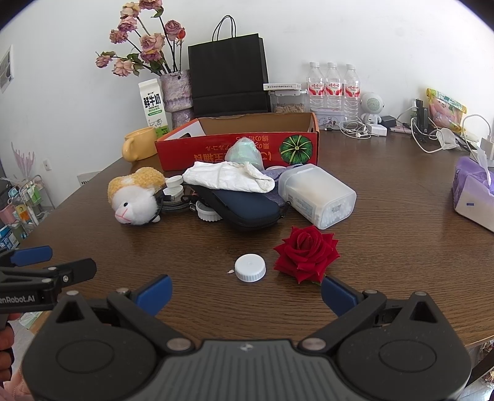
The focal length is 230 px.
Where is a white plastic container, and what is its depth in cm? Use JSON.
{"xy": [318, 195], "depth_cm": 24.8}
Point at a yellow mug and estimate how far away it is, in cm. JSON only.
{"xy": [138, 146], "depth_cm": 55.9}
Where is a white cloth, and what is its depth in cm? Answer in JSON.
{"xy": [230, 176], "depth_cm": 27.9}
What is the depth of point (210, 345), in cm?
5.5
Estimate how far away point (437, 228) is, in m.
0.233
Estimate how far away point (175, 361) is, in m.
0.048
